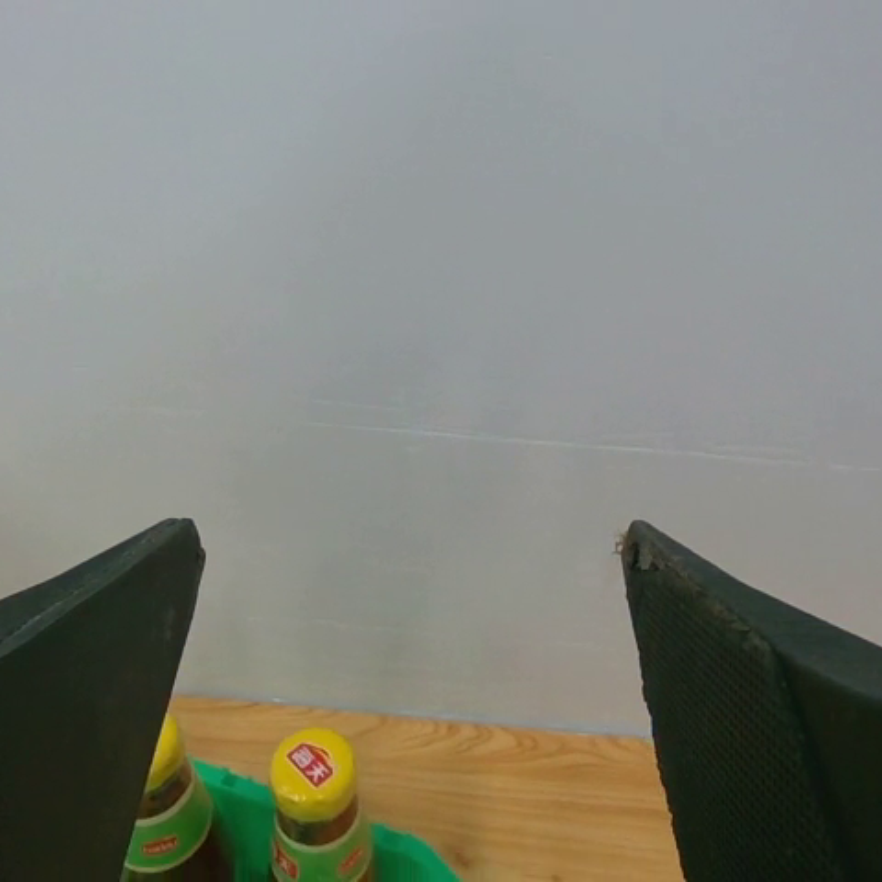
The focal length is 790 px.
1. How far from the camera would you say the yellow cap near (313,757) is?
Its depth is about 29.4 centimeters.
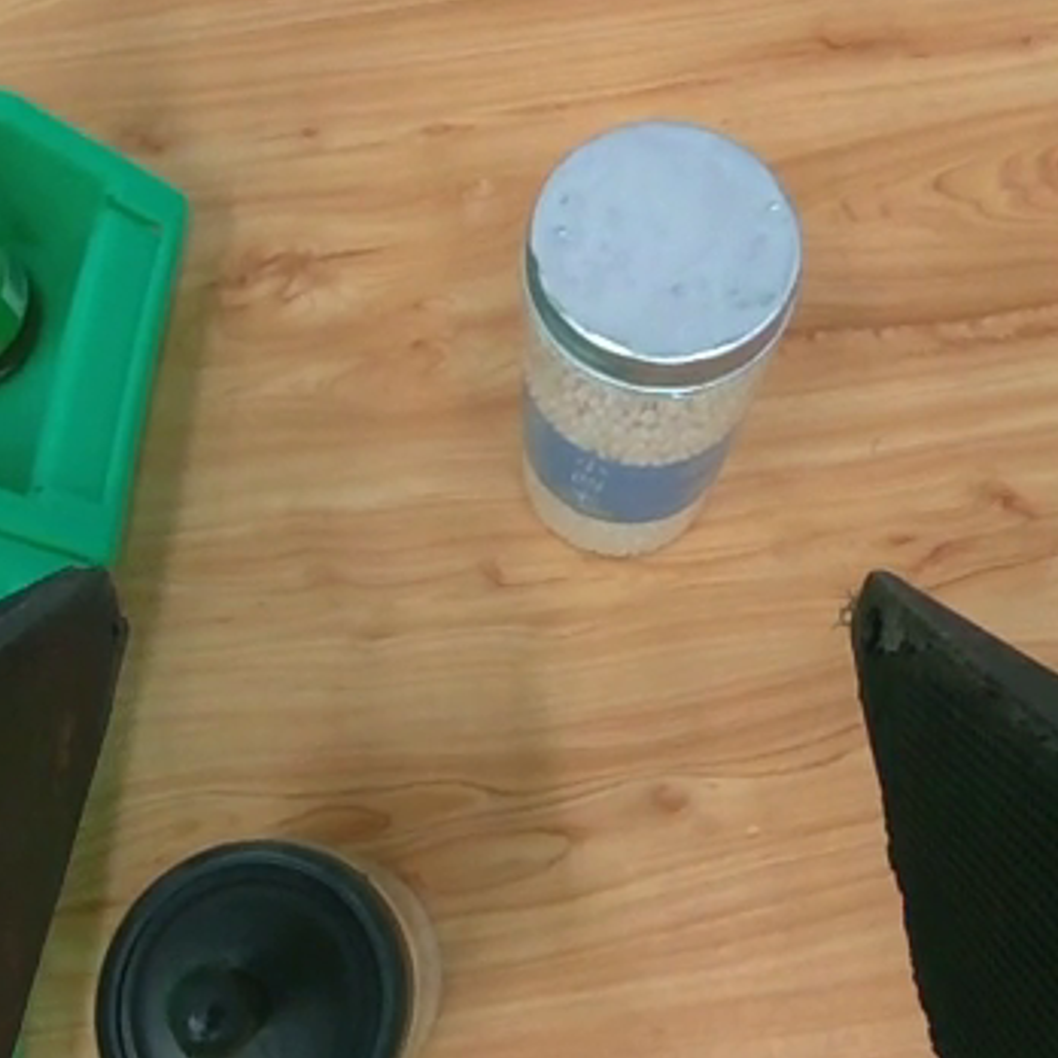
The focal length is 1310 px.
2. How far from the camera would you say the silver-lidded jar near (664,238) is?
Its depth is about 27.0 centimeters.
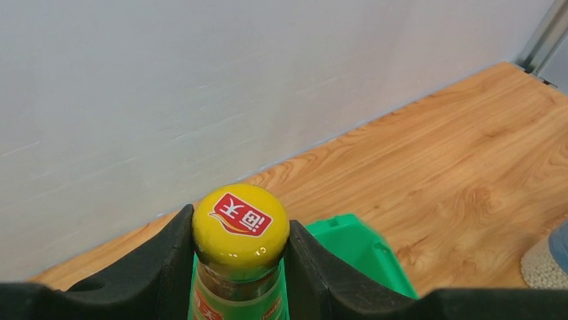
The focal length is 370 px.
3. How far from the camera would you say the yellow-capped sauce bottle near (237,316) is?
Its depth is about 14.5 centimeters.
